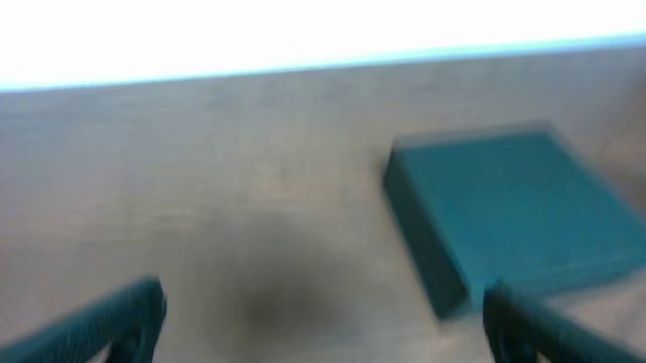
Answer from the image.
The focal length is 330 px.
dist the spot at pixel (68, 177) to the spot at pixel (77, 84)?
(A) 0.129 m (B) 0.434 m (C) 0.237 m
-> (C)
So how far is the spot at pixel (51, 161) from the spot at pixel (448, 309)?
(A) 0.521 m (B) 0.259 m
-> (A)
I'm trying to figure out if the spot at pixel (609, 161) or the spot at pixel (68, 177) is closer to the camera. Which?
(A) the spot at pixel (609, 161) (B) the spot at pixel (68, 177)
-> (B)
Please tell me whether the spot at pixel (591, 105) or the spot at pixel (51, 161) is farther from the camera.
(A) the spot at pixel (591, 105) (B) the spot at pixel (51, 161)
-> (A)
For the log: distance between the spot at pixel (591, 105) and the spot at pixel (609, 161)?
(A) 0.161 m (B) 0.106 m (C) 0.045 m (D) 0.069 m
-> (A)
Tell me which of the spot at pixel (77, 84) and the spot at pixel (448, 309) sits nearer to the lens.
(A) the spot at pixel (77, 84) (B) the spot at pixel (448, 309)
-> (B)
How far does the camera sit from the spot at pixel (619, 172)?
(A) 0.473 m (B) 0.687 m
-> (A)
